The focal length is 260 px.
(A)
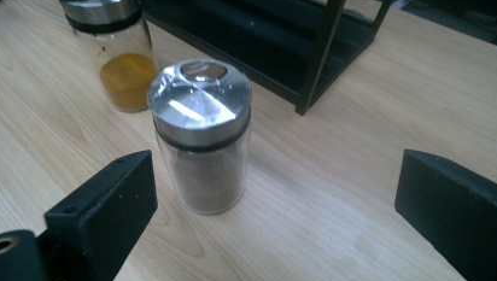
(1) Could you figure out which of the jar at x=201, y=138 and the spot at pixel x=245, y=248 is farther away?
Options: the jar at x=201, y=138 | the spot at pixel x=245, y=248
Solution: the spot at pixel x=245, y=248
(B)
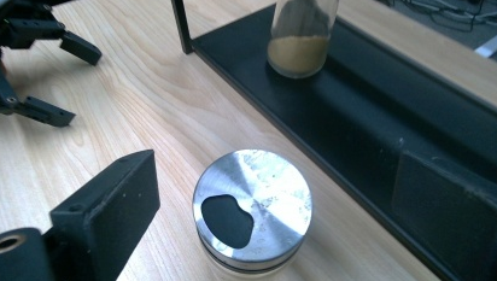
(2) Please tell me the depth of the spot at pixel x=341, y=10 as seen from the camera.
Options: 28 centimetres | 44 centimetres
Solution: 44 centimetres
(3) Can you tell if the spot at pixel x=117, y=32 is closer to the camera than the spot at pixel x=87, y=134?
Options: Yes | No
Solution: No
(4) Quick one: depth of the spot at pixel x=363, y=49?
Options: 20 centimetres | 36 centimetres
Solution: 36 centimetres
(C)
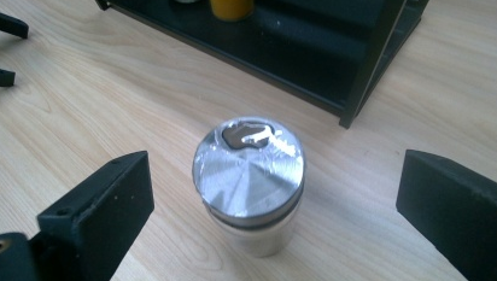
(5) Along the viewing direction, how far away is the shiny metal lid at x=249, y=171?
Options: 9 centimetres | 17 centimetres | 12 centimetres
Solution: 12 centimetres
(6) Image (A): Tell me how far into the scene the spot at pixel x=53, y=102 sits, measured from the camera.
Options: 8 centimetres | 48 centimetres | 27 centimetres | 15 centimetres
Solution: 27 centimetres
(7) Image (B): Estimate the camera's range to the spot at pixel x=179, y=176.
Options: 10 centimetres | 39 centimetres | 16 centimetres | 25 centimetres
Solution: 25 centimetres
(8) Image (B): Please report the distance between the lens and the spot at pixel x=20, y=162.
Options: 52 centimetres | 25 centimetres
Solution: 25 centimetres
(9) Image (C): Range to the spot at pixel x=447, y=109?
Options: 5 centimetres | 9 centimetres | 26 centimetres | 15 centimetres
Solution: 26 centimetres
